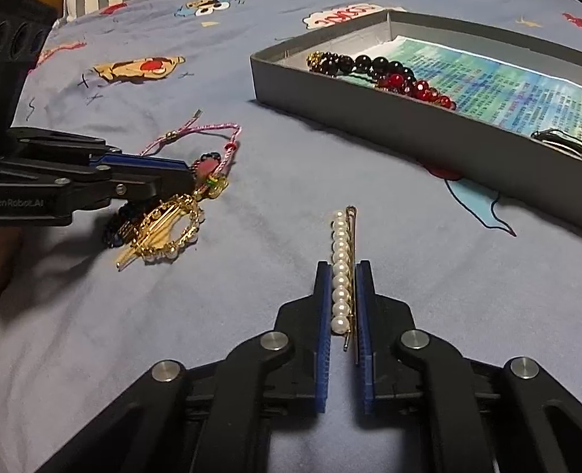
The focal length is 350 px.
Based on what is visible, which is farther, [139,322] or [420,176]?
[420,176]

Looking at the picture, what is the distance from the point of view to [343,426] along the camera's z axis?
90 mm

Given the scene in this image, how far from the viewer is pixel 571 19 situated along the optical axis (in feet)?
1.322

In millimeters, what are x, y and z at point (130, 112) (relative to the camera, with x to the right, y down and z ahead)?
(-135, -95, 251)

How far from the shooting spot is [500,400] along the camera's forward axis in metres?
0.061

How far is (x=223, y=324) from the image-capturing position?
0.399 feet

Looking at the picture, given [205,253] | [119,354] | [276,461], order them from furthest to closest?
[205,253], [119,354], [276,461]

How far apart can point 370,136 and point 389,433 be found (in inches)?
6.07

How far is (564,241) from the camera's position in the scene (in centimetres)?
11.8

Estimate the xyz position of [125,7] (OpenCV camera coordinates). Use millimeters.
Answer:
(-401, -493, 603)

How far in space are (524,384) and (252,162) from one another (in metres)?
0.167

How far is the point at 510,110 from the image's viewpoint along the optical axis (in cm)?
19.5

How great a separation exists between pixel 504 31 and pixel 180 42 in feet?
1.253

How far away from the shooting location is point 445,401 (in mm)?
60

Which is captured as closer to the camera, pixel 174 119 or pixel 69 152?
pixel 69 152

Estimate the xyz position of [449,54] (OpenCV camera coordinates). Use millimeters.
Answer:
(148, -171, 273)

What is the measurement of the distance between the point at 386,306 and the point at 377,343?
0.017 m

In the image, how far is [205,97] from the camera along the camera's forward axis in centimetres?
26.5

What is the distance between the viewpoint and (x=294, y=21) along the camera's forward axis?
38.5 centimetres

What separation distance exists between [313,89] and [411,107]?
0.067 meters

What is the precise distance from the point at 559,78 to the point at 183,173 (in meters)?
0.306

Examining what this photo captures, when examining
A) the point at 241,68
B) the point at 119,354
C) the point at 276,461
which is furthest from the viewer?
the point at 241,68

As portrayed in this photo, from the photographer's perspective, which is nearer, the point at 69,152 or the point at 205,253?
the point at 205,253
